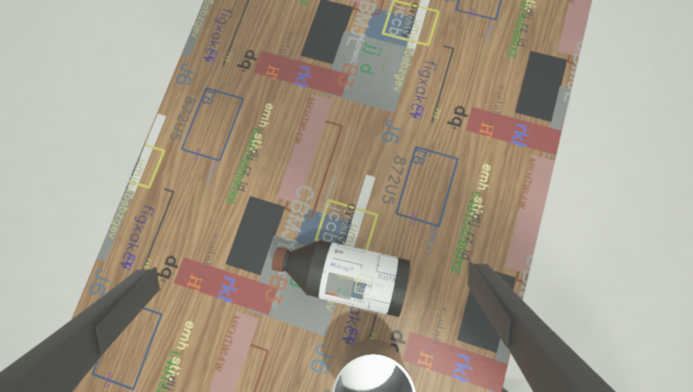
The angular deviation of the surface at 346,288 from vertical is 65°.
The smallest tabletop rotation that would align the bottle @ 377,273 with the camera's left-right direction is 13°.
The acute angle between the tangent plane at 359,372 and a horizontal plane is 0°.
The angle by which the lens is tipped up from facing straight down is 11°.
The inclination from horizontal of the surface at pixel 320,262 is 13°.
